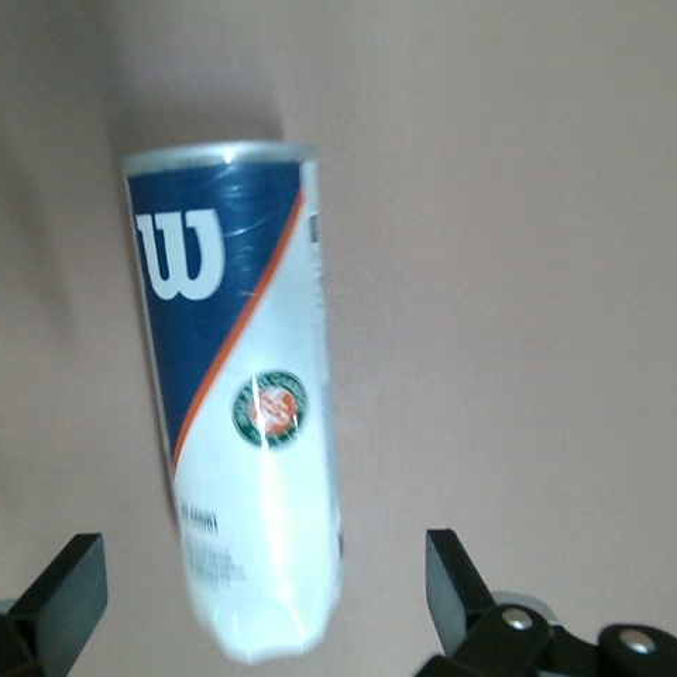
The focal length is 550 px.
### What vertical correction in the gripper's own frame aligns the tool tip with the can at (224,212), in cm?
9.8 cm up

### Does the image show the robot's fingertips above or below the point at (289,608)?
above

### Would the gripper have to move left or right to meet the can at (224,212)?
left

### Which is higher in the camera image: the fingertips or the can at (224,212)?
the can at (224,212)

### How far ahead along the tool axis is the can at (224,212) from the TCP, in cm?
1.5 cm

